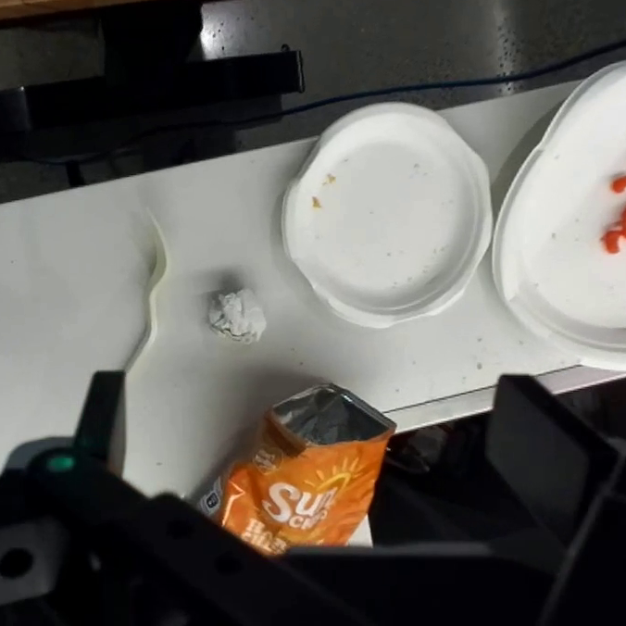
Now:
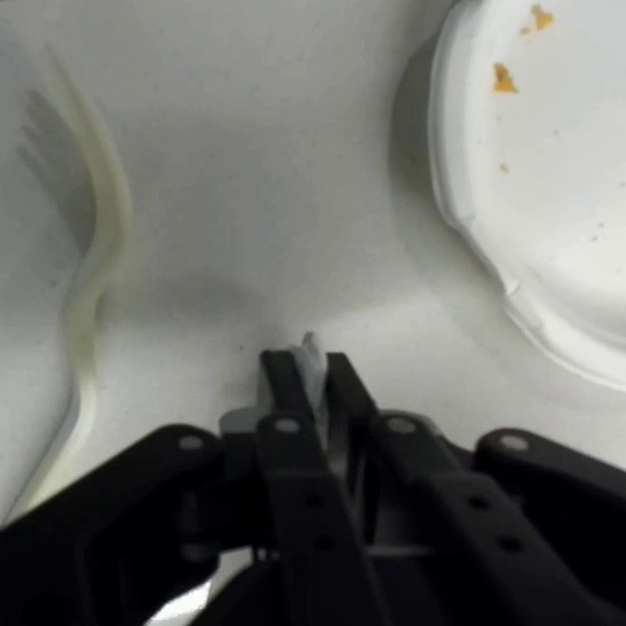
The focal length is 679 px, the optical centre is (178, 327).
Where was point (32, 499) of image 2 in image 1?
[132, 367]
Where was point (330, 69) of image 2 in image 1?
[247, 201]
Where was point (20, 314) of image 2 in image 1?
[127, 296]
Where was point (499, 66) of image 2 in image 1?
[314, 197]
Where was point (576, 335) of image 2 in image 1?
[342, 304]
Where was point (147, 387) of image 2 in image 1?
[176, 324]
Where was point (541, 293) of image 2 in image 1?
[328, 288]
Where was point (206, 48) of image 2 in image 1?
[198, 194]
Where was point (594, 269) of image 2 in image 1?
[357, 277]
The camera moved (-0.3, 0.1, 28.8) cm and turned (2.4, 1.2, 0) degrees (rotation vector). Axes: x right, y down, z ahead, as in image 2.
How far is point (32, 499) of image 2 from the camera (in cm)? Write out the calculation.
Match in image 1: (132, 367)
Lens distortion: small
Corrected for the turn = (132, 367) rotated by (-2.4, -1.2, 0) degrees = (118, 396)
Parallax in y = 396 - 499 = -103 px
Pixels from centre = 396 - 327 = 69 px
Depth = (focal length * move down - pixels from centre * move ahead) / parallax = (679 * 0.1 - 69 * 28.8) / (-103) = (67.9 - 1987.2) / (-103) = -1919.3 / (-103) = 18.6 cm
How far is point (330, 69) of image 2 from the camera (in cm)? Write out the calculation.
Match in image 1: (247, 201)
Lens distortion: small
Corrected for the turn = (247, 201) rotated by (-2.4, -1.2, 0) degrees = (232, 230)
Parallax in y = 230 - 69 = 161 px
Pixels from centre = 230 - 327 = -97 px
Depth = (focal length * move down - pixels from centre * move ahead) / parallax = (679 * 0.1 - (-97) * 28.8) / 161 = (67.9 - (-2793.6)) / 161 = 2861.5 / 161 = 17.8 cm
